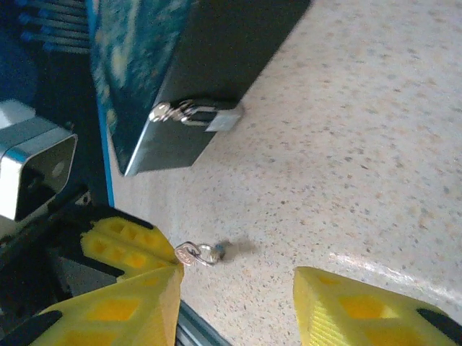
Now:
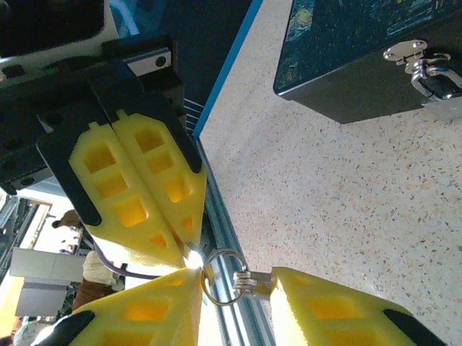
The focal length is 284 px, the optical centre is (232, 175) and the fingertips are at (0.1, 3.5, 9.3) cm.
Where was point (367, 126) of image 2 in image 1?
[203, 158]
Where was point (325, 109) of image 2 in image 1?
[175, 163]
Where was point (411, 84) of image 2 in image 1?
[187, 124]
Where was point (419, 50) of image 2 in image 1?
[167, 107]
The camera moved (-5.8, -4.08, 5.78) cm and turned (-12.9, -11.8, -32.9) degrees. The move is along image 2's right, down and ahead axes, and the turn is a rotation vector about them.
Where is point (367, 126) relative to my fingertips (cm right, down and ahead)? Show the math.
Match in image 1: (203, 158)
Lens distortion: small
With the camera's turn undone = (203, 158) rotated by (12.9, 11.8, 32.9) degrees = (292, 98)
Shift in x = 292 − 367 = -75 px
Pixels from centre = 292 − 232 = 60 px
Depth = (focal length × move right − pixels from centre × move ahead) / shift = (284 × (-5.8) − 60 × 5.78) / (-75) = (-1647.2 − 346.8) / (-75) = -1994 / (-75) = 26.6 cm
Right of the camera = (x − centre x) × depth / focal length = (367 − 232) × 26.6 / 284 = 12.6 cm
Down from the camera = (y − centre y) × depth / focal length = (126 − 175) × 26.6 / 284 = -4.6 cm
From the fingertips = (right, down, depth) − fingertips = (12.6, -4.6, 26.6) − (0.1, 3.5, 9.3) = (12.5, -8.1, 17.3) cm
Between the fingers? no
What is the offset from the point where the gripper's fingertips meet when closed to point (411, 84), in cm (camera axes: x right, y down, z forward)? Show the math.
Match in image 1: (187, 124)
Lens distortion: small
With the camera's turn undone = (187, 124) rotated by (12.9, 11.8, 32.9) degrees = (298, 56)
Shift in x = 298 − 411 = -113 px
Pixels from centre = 298 − 232 = 66 px
Depth = (focal length × move right − pixels from centre × move ahead) / shift = (284 × (-5.8) − 66 × 5.78) / (-113) = (-1647.2 − 381.48) / (-113) = -2028.68 / (-113) = 18.0 cm
Right of the camera ≈ 11.5 cm
Down from the camera ≈ -5.9 cm
From the fingertips = (right, down, depth) − fingertips = (11.5, -5.9, 18.0) − (0.1, 3.5, 9.3) = (11.4, -9.4, 8.7) cm
Between the fingers? no
